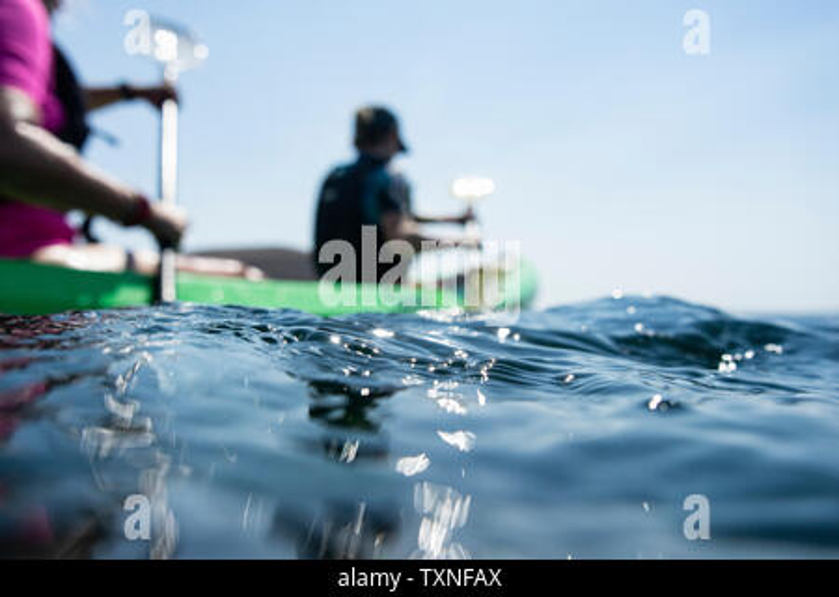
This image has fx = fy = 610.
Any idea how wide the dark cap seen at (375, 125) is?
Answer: The dark cap seen at (375, 125) measures 0.18 m across.
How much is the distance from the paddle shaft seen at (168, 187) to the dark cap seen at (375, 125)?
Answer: The Euclidean distance from the paddle shaft seen at (168, 187) to the dark cap seen at (375, 125) measures 0.98 m.
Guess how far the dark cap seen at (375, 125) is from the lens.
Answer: Along the camera's viewing axis, the dark cap seen at (375, 125) is 2.90 m out.
